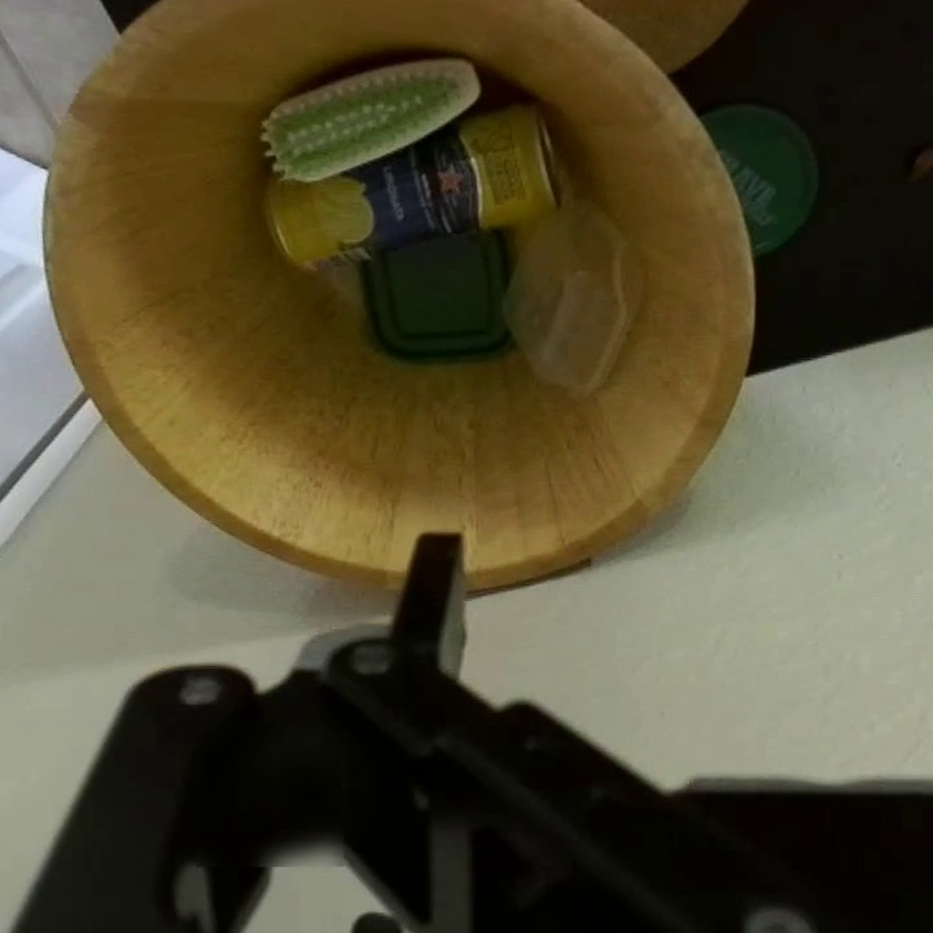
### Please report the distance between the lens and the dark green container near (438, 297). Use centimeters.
Approximately 55.5 centimeters.

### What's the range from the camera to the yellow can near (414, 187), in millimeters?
Roughly 468 millimeters from the viewpoint.

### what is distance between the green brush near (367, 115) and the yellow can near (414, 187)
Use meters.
They're about 0.041 meters apart.

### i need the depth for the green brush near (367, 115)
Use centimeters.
The green brush near (367, 115) sits about 44.1 centimeters away.

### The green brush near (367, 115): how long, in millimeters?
Best guess, 107 millimeters.

